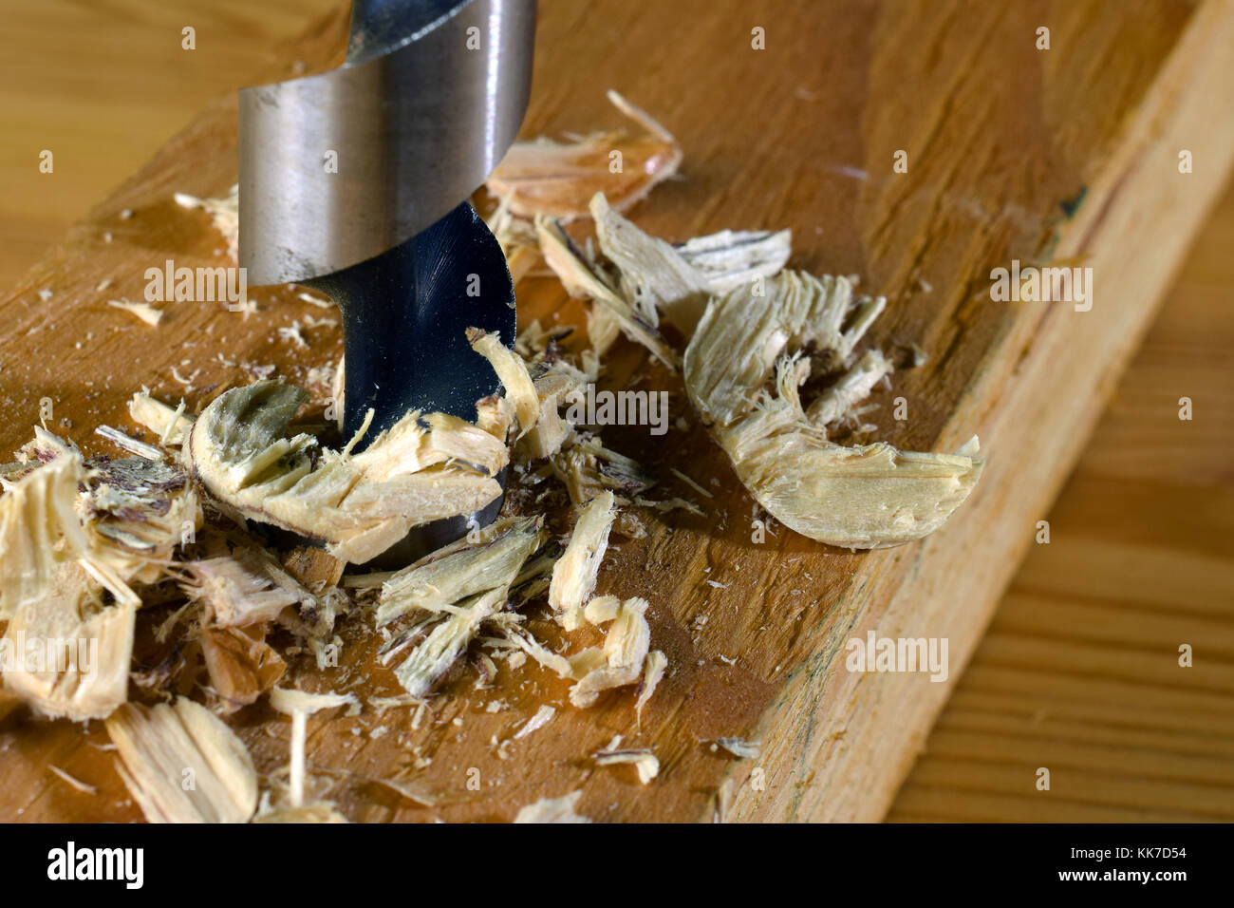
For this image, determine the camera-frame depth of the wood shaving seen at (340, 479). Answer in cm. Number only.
13.1
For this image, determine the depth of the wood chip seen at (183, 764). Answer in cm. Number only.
12.2
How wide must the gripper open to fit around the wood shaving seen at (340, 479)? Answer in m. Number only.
0.011
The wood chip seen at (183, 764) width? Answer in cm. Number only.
0.8
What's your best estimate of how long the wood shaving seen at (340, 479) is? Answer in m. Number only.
0.022
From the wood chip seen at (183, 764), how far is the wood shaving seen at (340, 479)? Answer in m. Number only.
0.022
